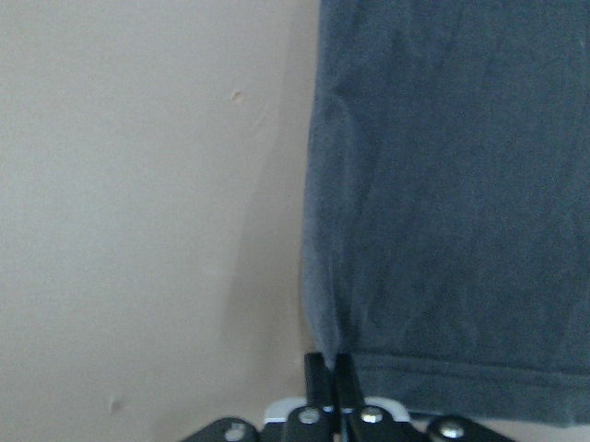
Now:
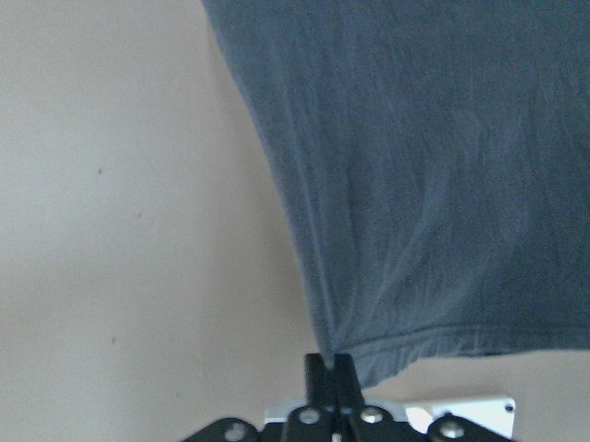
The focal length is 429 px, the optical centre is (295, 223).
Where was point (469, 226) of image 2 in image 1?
out of view
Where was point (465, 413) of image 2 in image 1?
out of view
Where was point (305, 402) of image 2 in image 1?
on the gripper
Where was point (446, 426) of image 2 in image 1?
on the gripper
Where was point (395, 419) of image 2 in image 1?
on the gripper
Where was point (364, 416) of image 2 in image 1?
on the gripper
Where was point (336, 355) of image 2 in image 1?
on the gripper
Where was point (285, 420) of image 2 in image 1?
on the gripper
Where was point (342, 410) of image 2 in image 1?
on the gripper
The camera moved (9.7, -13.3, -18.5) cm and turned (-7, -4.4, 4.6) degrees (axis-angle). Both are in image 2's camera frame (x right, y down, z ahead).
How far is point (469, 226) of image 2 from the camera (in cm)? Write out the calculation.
Same point in image 1: out of view, so can't triangulate
Estimated depth: about 26.6 cm
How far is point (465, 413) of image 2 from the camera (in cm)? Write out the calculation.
Same point in image 1: out of view, so can't triangulate
Estimated depth: about 34.5 cm
